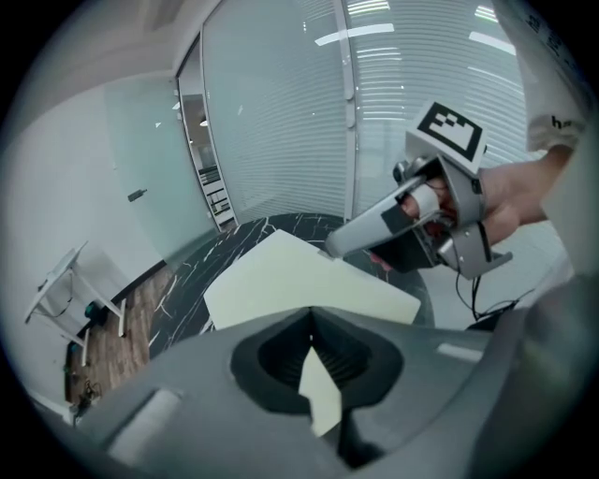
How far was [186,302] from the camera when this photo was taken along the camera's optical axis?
30.7 cm

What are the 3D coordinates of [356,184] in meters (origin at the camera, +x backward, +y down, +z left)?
(-0.523, -0.211, -0.203)

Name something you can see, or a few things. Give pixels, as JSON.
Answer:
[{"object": "small white table", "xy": [62, 268]}]

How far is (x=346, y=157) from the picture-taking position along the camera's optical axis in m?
0.47

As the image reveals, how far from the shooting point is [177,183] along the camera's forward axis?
130.3cm

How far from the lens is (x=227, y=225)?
2.19 meters

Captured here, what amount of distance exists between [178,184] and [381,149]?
6.700 feet

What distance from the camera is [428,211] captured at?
0.09 meters

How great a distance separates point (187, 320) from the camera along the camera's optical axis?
264 mm

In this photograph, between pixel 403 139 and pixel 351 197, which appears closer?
pixel 403 139

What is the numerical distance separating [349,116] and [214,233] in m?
2.21

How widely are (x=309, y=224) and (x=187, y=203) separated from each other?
1.81 meters

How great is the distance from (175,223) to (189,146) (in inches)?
38.51

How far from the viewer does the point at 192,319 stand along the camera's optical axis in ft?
0.88

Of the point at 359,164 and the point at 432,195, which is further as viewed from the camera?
the point at 359,164

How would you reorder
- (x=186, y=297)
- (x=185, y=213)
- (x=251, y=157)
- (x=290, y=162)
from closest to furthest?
(x=186, y=297) < (x=290, y=162) < (x=251, y=157) < (x=185, y=213)

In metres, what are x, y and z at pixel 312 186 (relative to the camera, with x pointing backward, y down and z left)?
(-0.648, -0.244, -0.035)

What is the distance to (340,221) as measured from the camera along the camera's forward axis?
1.927 ft
